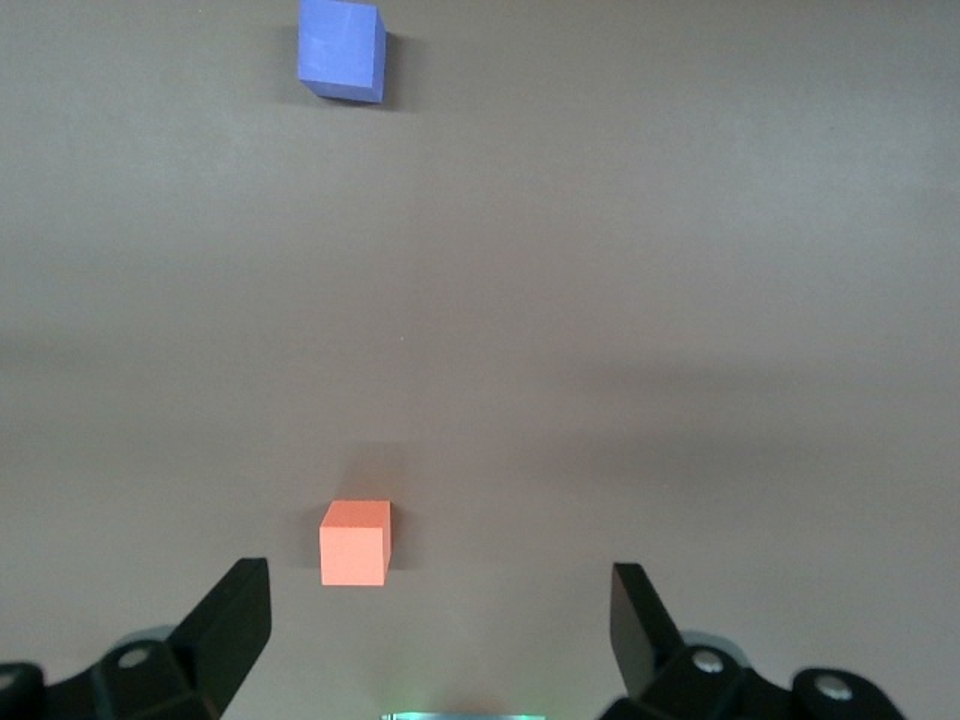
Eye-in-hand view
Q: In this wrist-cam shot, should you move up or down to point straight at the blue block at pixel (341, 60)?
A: up
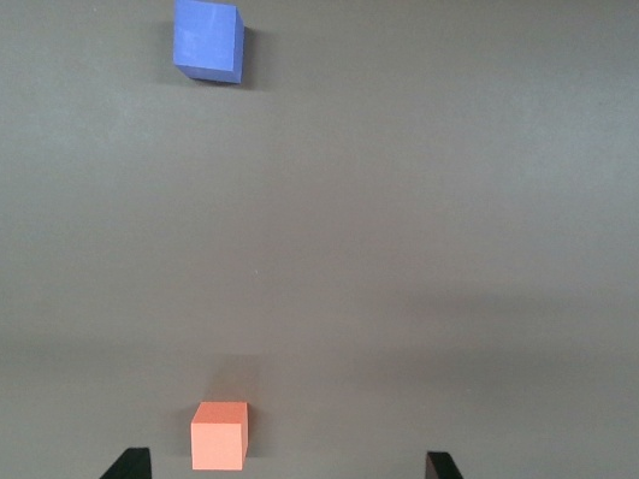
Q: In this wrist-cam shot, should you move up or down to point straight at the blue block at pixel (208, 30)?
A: up
